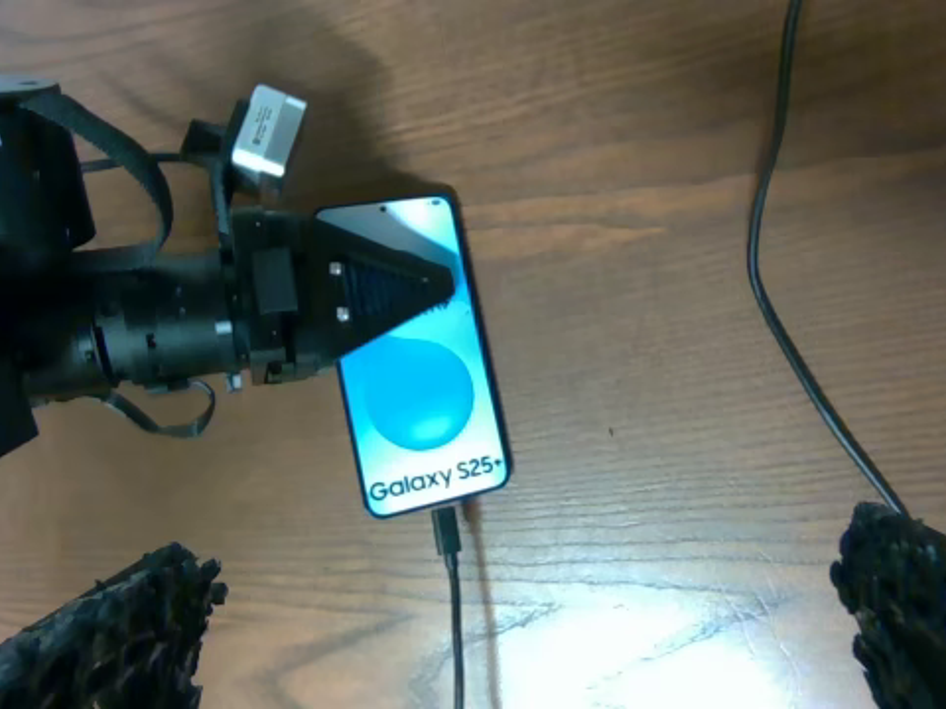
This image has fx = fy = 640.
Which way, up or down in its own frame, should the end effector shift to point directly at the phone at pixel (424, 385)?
Down
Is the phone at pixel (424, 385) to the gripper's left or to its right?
left
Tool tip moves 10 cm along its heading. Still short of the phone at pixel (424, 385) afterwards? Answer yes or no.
Yes
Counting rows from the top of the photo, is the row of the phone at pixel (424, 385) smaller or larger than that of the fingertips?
Smaller
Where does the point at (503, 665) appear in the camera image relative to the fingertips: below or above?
Below
